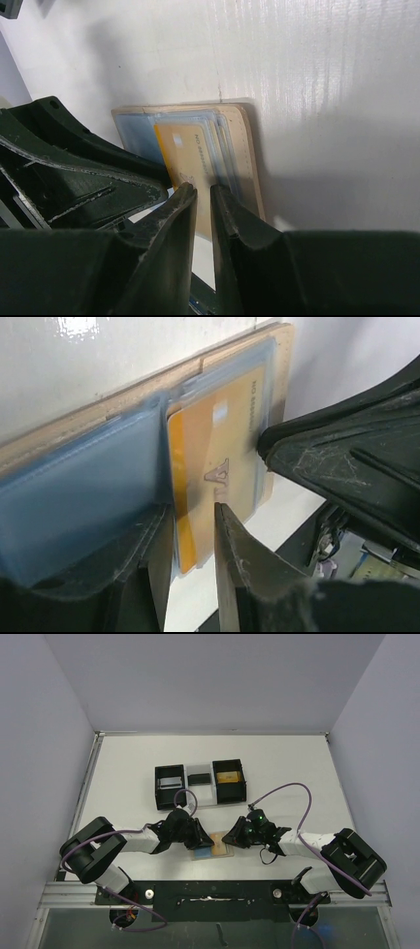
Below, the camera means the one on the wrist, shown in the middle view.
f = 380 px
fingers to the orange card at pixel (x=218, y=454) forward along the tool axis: 2.2 centimetres
